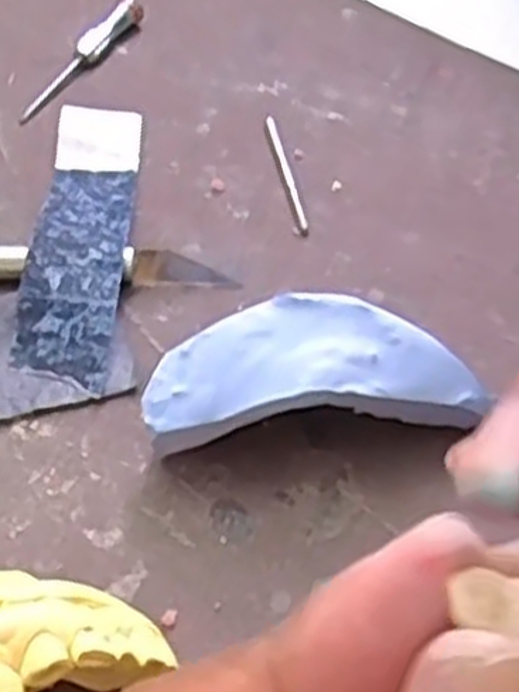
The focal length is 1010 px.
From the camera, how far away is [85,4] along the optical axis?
31.1cm

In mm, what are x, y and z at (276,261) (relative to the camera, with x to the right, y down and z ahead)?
(4, -20, 243)

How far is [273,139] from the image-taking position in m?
0.27

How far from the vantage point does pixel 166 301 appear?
0.23 metres

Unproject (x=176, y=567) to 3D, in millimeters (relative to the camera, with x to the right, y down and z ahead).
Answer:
(-15, 40, 190)

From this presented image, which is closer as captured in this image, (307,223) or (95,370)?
(95,370)

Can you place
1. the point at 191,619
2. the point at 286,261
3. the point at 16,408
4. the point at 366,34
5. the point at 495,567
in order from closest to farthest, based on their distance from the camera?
the point at 495,567 < the point at 191,619 < the point at 16,408 < the point at 286,261 < the point at 366,34

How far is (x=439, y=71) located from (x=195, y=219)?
0.10 meters

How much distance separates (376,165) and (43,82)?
9.9cm

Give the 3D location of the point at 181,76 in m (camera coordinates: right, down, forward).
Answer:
(-0.023, -0.079, 0.289)

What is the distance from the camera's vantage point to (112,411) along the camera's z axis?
0.21 metres

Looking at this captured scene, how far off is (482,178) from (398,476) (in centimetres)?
9.9

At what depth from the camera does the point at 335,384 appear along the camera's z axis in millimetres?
194

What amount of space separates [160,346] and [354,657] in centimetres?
12.6

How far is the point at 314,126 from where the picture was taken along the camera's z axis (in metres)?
0.28

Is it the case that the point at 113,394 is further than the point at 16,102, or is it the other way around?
the point at 16,102

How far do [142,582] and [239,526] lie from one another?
0.02m

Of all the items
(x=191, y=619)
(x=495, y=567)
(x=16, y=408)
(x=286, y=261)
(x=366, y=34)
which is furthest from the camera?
(x=366, y=34)

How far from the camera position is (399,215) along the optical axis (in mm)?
256

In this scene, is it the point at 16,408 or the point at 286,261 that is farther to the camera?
the point at 286,261

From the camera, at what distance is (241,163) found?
265 mm

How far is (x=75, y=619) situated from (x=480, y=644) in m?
0.08

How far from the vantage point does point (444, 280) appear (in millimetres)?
243
